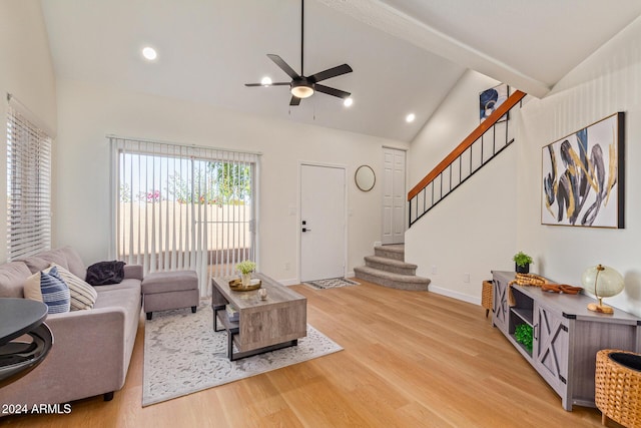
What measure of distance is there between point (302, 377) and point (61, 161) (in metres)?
3.80

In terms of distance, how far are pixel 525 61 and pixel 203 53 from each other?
3502mm

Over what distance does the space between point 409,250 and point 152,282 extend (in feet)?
12.9

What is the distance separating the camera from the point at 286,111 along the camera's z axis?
193 inches

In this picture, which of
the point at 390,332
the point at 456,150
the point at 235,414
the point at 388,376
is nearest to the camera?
the point at 235,414

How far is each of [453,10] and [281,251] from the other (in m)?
4.01

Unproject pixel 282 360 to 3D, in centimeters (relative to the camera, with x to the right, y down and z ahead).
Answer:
(-32, 126, 255)

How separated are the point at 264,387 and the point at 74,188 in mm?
3436

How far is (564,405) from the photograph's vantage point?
1.93 metres

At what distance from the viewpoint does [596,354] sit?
190cm

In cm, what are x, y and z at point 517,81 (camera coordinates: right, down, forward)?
(186, -125, 279)

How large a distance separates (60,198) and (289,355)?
3.38 metres

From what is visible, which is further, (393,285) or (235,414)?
(393,285)

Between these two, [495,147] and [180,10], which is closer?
[180,10]

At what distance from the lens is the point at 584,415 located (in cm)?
188

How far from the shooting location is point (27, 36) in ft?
8.98

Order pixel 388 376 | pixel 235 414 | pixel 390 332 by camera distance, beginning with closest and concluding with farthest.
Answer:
1. pixel 235 414
2. pixel 388 376
3. pixel 390 332

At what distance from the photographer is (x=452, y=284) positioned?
175 inches

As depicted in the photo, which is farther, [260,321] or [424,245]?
[424,245]

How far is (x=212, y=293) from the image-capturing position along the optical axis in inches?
129

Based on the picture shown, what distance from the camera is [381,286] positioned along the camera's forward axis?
5172mm

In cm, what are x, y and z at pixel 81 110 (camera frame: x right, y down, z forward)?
(-299, -129, 370)

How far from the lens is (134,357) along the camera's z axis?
259 centimetres
